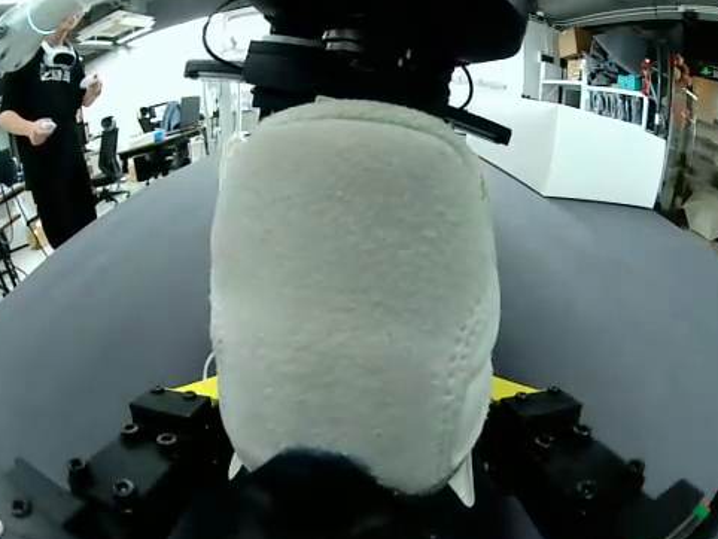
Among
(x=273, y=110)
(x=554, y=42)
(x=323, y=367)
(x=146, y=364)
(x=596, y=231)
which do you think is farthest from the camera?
(x=554, y=42)

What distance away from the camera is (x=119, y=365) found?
0.139m

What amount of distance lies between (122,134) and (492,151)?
5.429 meters

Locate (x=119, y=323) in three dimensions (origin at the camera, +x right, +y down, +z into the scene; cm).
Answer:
(-16.7, 4.0, 17.0)

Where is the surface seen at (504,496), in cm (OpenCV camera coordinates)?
(5.5, 8.8, 8.7)

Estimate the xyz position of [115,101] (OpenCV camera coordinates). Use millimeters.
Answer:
(-4134, -2795, 3508)

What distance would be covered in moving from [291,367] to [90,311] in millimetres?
232

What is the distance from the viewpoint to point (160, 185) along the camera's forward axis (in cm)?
48.6

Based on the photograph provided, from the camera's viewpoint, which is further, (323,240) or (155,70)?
(155,70)

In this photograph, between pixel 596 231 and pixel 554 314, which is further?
pixel 596 231

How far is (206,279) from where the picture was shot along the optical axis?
0.722 ft

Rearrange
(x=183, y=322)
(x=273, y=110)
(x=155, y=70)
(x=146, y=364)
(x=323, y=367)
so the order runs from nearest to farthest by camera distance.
(x=323, y=367)
(x=273, y=110)
(x=146, y=364)
(x=183, y=322)
(x=155, y=70)

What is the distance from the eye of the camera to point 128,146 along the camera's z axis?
1497 millimetres

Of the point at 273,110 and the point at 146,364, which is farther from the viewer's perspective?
the point at 146,364

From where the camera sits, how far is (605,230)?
304 mm

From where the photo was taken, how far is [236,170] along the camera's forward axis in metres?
0.062

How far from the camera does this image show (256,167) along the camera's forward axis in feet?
0.195

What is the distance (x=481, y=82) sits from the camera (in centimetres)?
327.9

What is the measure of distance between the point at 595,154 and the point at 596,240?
0.600 ft

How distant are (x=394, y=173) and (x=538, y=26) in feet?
18.734

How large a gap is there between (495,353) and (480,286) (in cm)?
11.4

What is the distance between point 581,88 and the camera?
282.4 cm

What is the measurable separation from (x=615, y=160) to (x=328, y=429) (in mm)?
553
